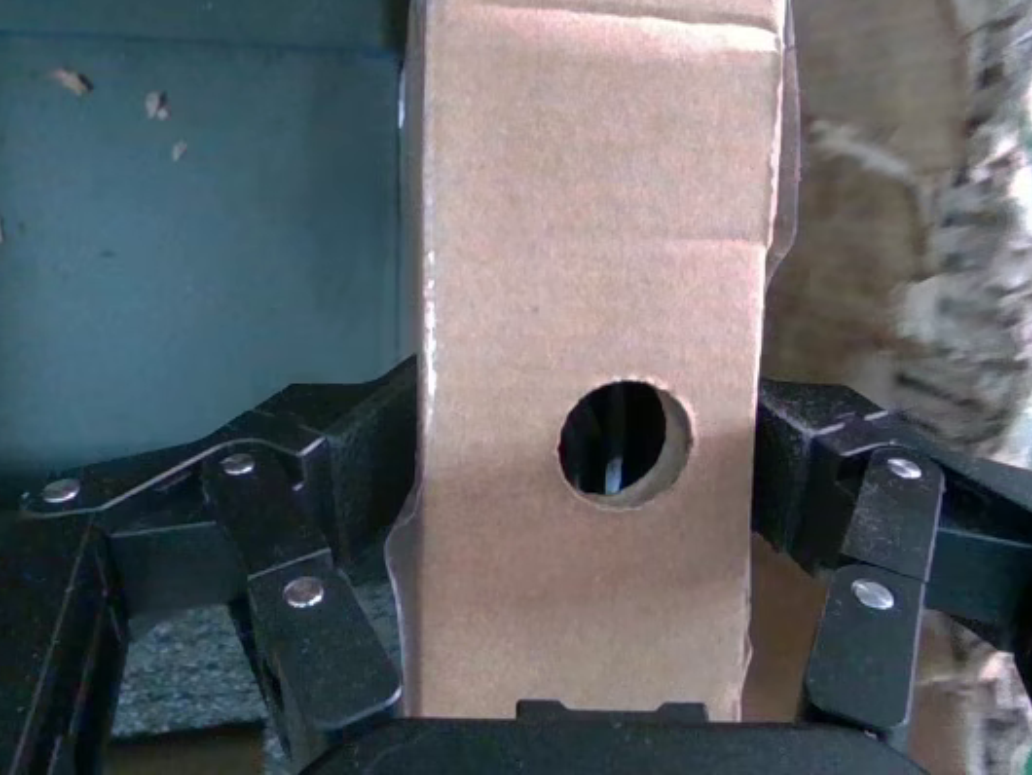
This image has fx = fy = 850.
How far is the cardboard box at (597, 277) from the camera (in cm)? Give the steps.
True span: about 5.0 cm
Opposite edges: (422, 269), (762, 286)
Span in the image = sqrt((762 - 422)^2 + (286 - 269)^2) = 340 px
Distance from the camera = focal length * true span / span in the image = 850 * 5.0 / 340 = 12.5 cm
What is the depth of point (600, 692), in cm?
13.0
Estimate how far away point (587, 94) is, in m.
0.119
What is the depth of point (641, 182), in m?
0.122
